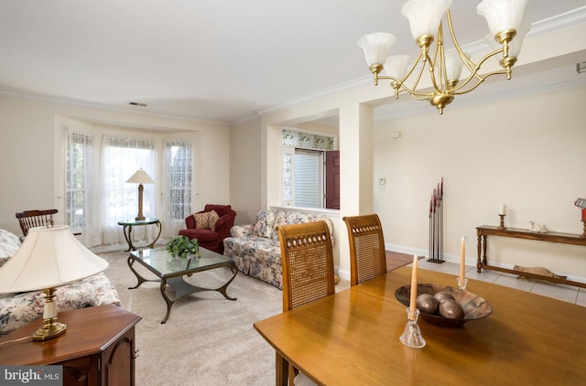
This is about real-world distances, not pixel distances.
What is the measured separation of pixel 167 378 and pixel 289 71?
3.14 m

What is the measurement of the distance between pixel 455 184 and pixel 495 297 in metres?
3.54

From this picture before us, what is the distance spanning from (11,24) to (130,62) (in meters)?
0.93

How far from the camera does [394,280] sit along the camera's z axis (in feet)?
5.77

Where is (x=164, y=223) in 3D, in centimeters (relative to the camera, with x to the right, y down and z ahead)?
(-268, 64, 593)

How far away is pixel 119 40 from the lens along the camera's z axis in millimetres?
2631

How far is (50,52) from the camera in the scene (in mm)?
2867

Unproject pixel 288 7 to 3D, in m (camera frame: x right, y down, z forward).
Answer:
(-0.03, -1.39, 2.13)

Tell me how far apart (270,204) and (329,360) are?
4.21m

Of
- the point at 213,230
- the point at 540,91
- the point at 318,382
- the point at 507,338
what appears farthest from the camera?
the point at 213,230

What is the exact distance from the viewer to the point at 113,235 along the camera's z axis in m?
5.38

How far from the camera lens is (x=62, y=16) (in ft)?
7.38

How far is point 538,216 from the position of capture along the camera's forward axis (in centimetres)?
384

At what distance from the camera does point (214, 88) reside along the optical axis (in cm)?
396

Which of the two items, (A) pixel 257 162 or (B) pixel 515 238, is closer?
(B) pixel 515 238

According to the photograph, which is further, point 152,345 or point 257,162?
point 257,162

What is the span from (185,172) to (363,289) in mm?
5133

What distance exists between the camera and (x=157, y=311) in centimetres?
290

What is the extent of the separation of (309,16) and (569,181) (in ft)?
12.7

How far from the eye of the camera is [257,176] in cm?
544

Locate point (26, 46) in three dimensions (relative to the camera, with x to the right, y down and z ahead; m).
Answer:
(-2.57, -1.41, 2.74)

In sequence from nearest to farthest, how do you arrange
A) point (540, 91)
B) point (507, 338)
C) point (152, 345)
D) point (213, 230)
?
point (507, 338) < point (152, 345) < point (540, 91) < point (213, 230)

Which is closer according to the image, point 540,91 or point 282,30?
point 282,30
